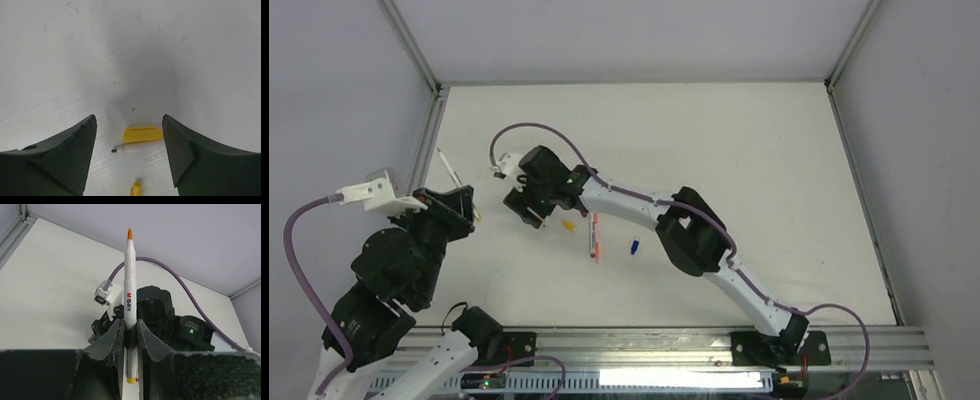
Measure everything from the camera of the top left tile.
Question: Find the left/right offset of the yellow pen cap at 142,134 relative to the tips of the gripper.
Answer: right: 13 millimetres

